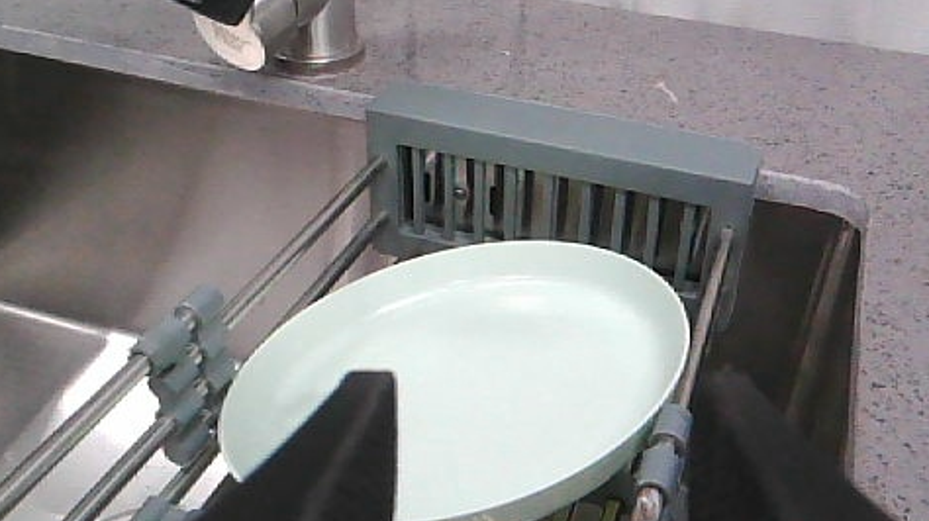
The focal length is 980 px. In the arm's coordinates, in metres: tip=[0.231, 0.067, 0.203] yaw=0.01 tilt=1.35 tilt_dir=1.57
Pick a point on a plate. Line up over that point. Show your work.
Plate: at (537, 353)
Where the gripper would land: below the image
Gap right in the image ≈ 0.008 m
Gap up in the image ≈ 0.215 m
Image right, in the arm's axes = (cos(yaw), sin(yaw)) = (cos(0.01), sin(0.01)) = (1.000, 0.010)
Image up, in the arm's axes = (-sin(yaw), cos(yaw)) = (-0.010, 1.000)
Move = gap right · image right + gap up · image up = 0.008 · (1.000, 0.010) + 0.215 · (-0.010, 1.000) = (0.006, 0.215) m
Goal = tip + move = (0.231, 0.067) + (0.006, 0.215) = (0.237, 0.282) m
Distance to move = √(0.006² + 0.215²) = 0.215 m
Already lined up (within 0.02 m)? 0.215 ≥ 0.02, so no
